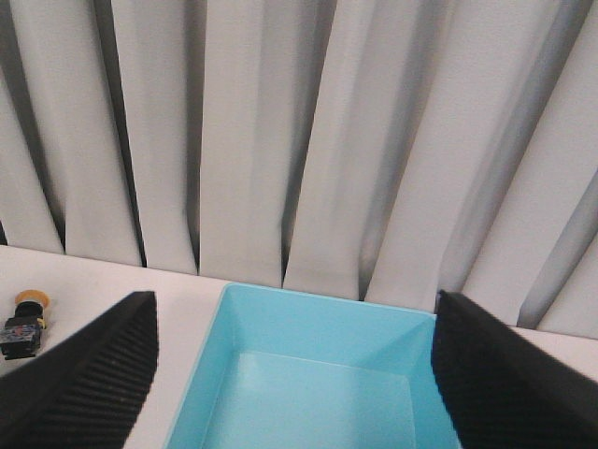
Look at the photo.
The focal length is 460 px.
- Guess how far the spot at pixel <79, 21> is from the lens. Measure in cm. Digits only.
= 47.4
- Guess how far the box at pixel <318, 375> is from the lens. Measure in cm. Digits only.
= 54.6
- Guess how far the spot at pixel <97, 164> is from the lens. Measure in cm. Digits only.
= 56.9
- Guess how far the spot at pixel <398, 99> is from the lens. Measure in cm. Digits only.
= 49.7
